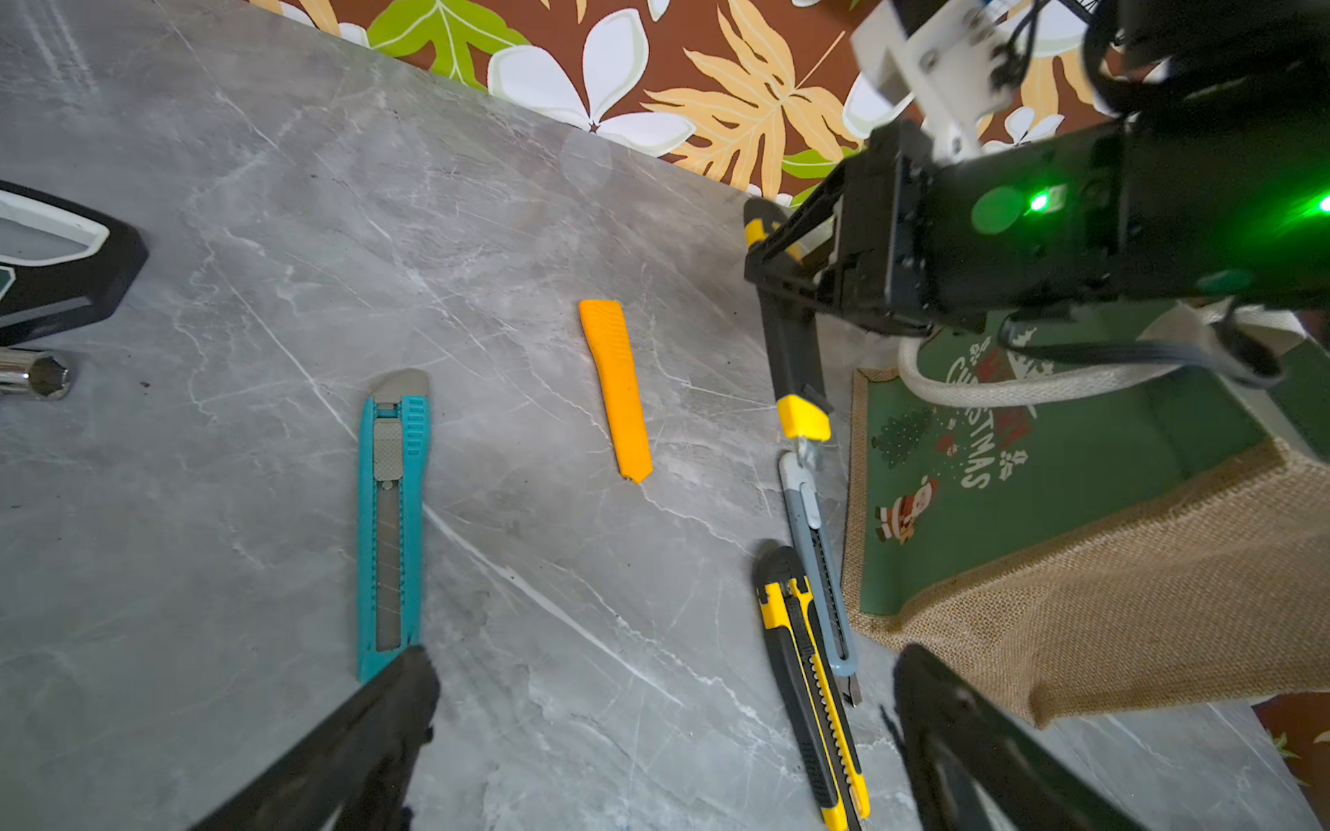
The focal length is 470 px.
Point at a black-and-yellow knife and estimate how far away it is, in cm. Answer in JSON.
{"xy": [796, 653], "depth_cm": 28.6}
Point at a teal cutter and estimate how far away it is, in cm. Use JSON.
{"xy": [395, 422], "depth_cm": 25.8}
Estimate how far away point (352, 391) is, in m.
0.272
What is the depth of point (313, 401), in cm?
26.0
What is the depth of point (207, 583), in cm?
20.6
